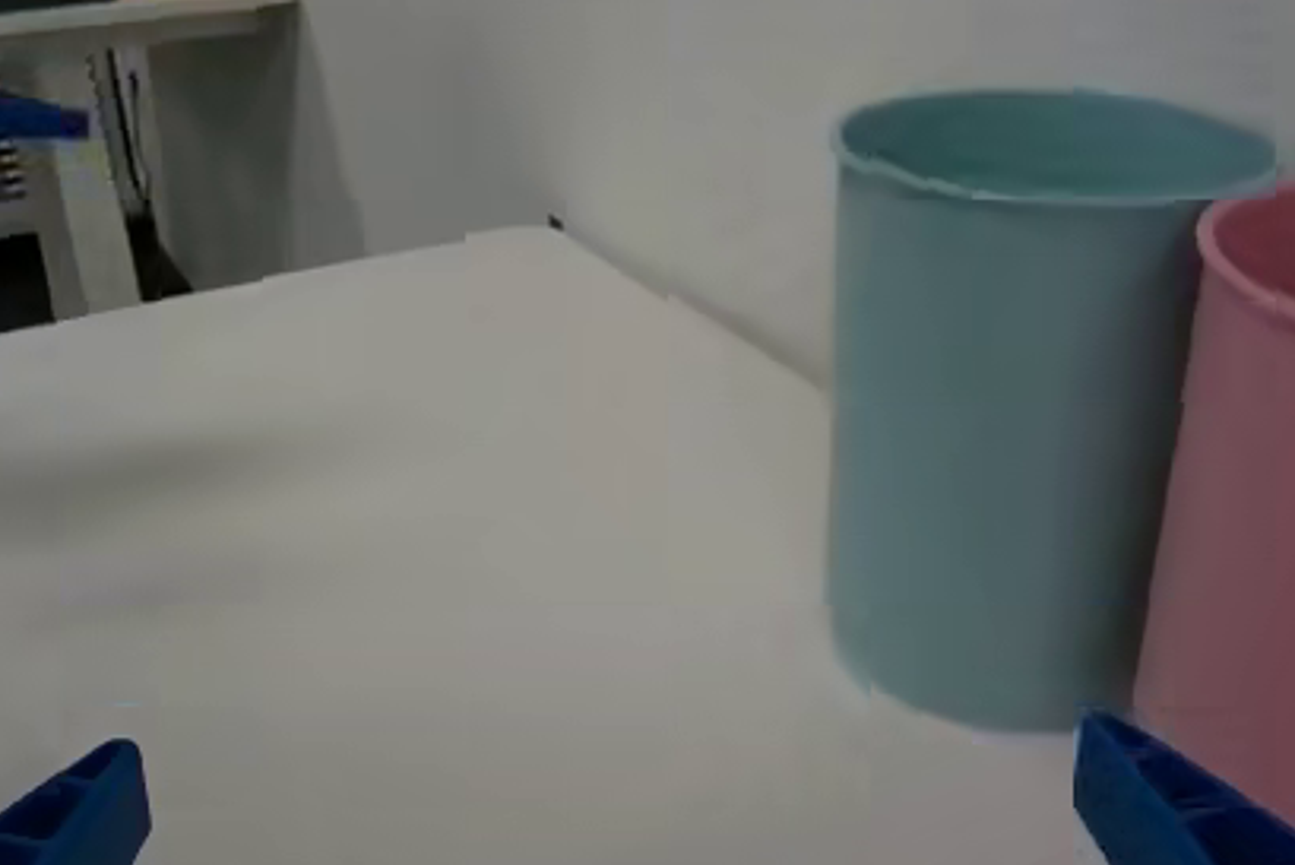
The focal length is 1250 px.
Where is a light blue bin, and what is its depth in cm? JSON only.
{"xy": [1011, 327], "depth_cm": 42.0}
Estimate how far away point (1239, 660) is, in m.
0.362
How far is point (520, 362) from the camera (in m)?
0.840
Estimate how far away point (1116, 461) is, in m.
0.436
